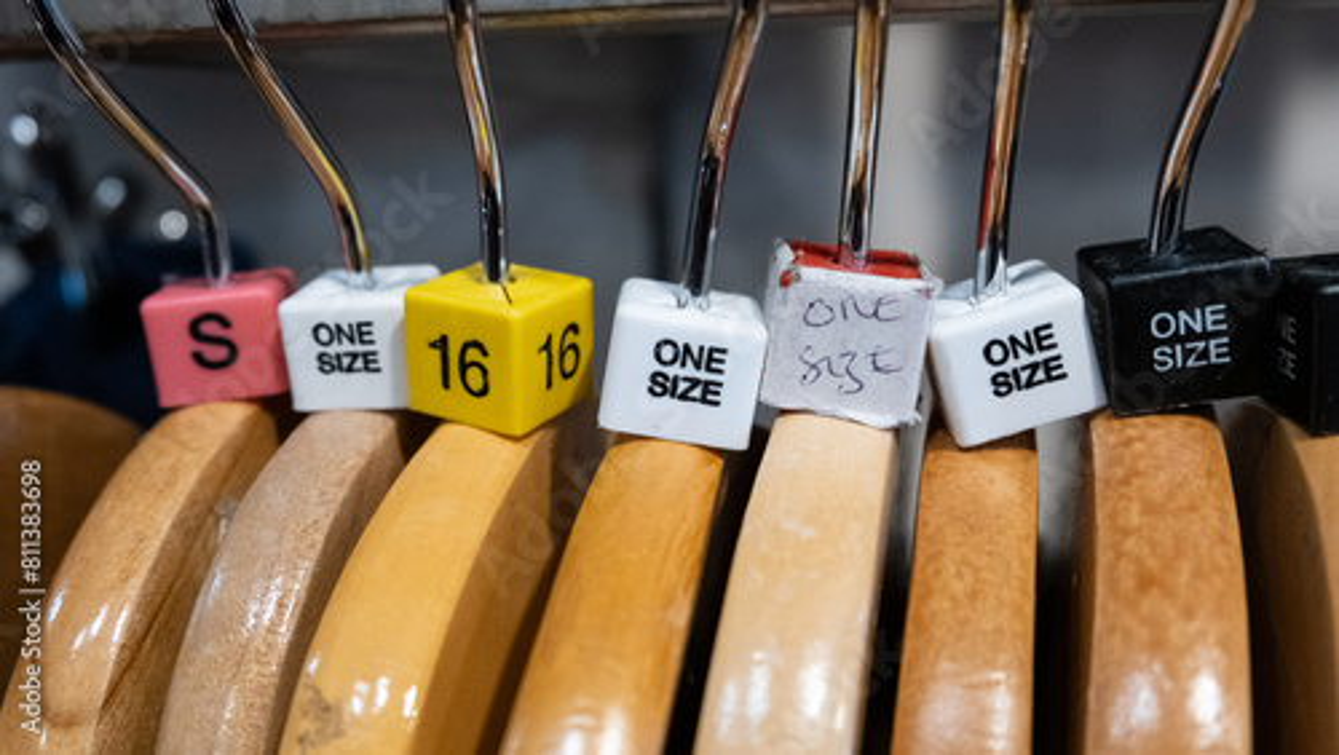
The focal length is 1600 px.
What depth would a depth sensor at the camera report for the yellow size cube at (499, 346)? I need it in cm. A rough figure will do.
That's 16 cm.
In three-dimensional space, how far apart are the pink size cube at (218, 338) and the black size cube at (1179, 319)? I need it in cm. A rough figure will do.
About 10 cm apart.
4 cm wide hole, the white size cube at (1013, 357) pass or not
Yes
